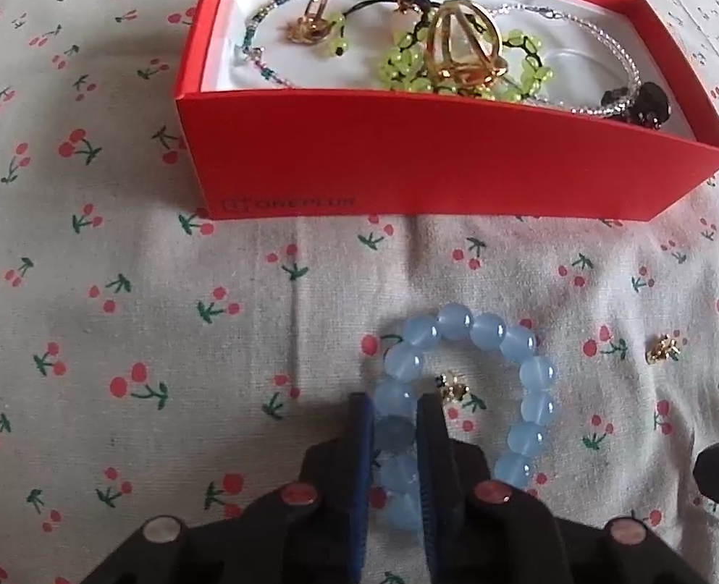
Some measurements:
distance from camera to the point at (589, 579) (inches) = 2
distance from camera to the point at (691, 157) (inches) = 4
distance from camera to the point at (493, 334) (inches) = 5
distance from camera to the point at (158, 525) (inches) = 3
